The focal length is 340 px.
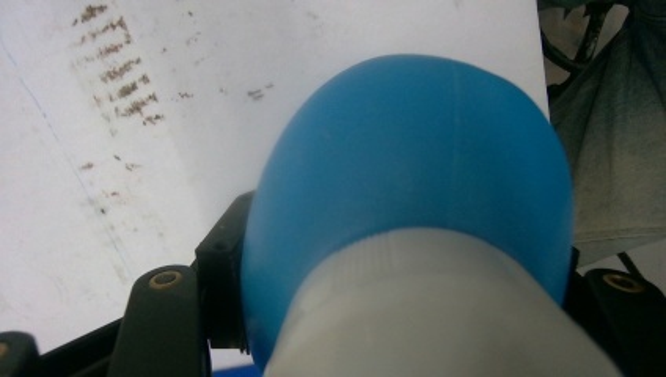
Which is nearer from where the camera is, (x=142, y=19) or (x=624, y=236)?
(x=142, y=19)

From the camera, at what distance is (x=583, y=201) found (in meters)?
0.335

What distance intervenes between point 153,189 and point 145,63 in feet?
0.261

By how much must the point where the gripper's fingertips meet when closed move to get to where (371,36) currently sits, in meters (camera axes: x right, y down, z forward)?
(0.012, -0.093, 0.078)

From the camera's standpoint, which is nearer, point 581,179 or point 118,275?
point 118,275

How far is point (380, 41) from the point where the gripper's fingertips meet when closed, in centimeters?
12.1

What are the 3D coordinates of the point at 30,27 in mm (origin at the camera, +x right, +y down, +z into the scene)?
(-179, -95, 200)

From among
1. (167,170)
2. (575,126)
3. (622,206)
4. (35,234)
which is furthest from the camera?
(575,126)

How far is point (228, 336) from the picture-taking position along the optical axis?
0.296 ft

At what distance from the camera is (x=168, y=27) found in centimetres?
19.6

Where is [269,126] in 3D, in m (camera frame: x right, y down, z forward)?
(-0.039, -0.038, 0.210)

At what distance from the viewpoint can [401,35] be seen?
19.0cm

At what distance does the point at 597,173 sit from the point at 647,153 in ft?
0.133

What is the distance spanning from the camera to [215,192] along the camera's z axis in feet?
0.737

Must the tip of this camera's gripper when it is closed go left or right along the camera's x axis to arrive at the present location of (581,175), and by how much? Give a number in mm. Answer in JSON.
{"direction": "right", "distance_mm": 236}

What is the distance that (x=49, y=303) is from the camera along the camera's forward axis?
0.858ft

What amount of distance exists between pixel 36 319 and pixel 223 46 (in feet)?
0.860

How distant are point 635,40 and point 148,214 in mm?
461

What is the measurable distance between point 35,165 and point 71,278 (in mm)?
87

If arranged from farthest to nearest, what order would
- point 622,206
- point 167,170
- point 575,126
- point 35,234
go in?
point 575,126
point 622,206
point 35,234
point 167,170

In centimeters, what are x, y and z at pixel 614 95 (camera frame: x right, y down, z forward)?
(27.4, -9.2, 32.9)

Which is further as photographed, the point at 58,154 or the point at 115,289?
the point at 115,289

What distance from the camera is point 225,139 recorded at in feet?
0.701

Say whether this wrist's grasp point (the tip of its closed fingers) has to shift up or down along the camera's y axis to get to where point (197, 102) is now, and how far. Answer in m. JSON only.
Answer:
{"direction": "up", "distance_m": 0.060}

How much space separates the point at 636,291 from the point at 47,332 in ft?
1.200

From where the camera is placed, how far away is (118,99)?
210 mm

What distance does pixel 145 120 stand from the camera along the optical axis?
0.698ft
